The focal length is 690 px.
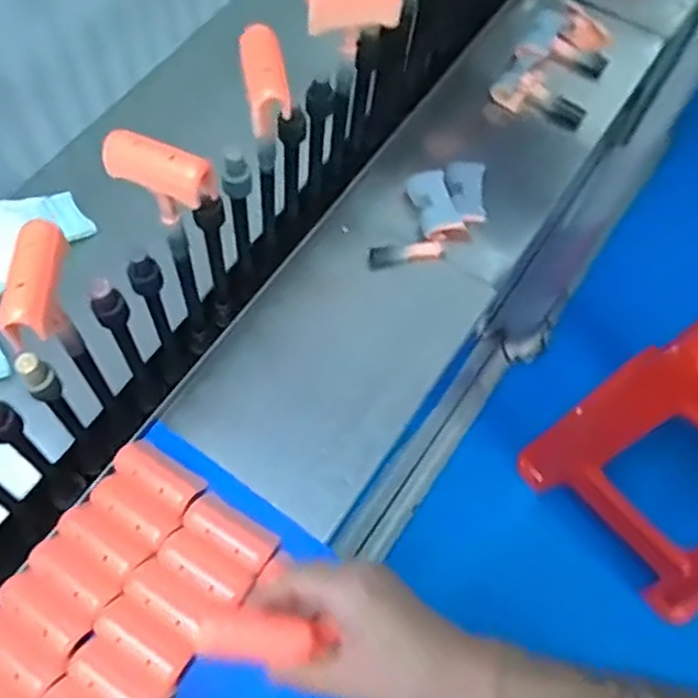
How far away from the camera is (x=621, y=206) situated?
1559 mm

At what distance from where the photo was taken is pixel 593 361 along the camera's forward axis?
170.4 centimetres

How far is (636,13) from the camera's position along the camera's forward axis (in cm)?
96.5

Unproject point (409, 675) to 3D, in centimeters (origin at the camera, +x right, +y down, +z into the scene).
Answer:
(3.2, 18.7, 41.3)

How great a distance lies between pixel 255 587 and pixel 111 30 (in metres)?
0.61

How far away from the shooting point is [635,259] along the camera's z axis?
1701 millimetres

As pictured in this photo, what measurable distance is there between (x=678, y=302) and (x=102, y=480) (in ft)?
4.93

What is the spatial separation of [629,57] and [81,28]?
0.72 meters

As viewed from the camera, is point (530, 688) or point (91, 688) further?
point (91, 688)

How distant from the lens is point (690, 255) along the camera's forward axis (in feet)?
5.77

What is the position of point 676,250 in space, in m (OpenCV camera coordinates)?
(0.754, -0.236, 1.736)

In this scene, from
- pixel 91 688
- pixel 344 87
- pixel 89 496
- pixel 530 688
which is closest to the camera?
pixel 530 688

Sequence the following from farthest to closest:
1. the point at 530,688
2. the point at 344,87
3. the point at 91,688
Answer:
the point at 344,87 > the point at 91,688 > the point at 530,688

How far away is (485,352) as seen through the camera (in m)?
1.60

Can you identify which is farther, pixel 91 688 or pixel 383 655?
pixel 91 688

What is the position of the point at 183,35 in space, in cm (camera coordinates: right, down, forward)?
(-21.6, -40.4, 85.5)

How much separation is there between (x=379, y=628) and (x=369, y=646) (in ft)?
0.04

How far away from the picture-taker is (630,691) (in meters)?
0.42

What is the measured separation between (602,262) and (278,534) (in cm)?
128.0

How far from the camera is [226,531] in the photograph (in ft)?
1.84

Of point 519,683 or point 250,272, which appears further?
point 250,272

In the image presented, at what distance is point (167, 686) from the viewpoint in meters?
0.51
